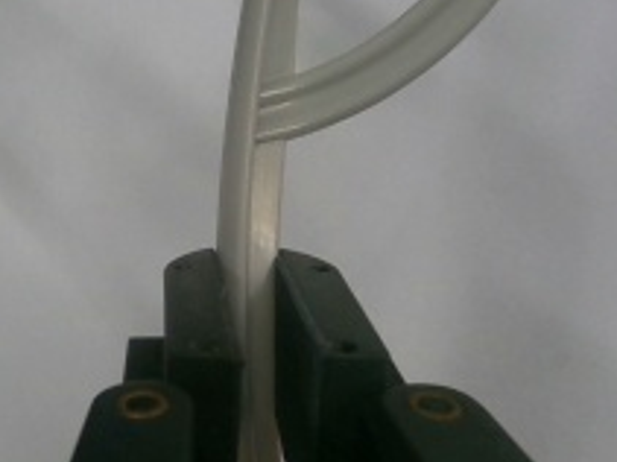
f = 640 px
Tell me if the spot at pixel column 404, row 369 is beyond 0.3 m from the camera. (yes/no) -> No.
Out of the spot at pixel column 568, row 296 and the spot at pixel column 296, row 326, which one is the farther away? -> spot at pixel column 568, row 296
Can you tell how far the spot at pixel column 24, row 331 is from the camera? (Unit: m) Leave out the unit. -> 0.177
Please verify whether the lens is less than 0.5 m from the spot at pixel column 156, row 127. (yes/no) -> Yes.
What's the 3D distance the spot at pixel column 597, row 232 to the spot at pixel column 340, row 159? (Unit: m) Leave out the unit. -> 0.071
